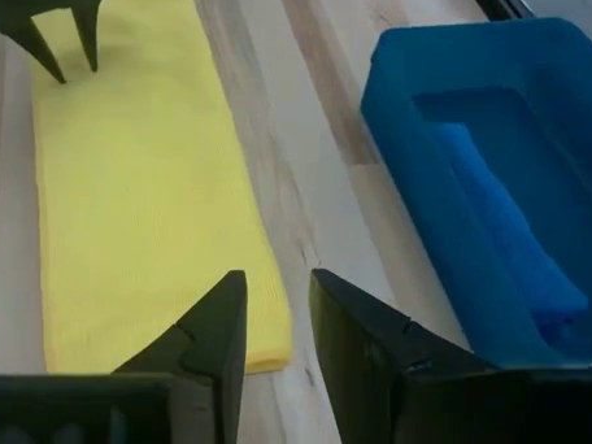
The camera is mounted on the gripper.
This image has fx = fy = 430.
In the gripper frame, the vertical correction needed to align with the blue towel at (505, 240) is 6 cm down.
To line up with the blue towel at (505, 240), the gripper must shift right.
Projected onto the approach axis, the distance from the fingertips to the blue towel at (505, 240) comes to 15 cm.
